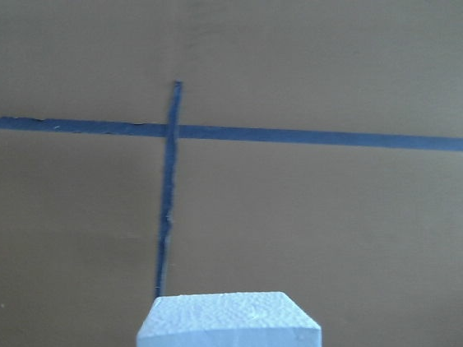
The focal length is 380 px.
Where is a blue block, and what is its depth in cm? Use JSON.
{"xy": [252, 343], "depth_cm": 9.0}
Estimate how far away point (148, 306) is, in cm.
28.9
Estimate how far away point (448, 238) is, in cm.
28.8
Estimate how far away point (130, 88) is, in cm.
29.1
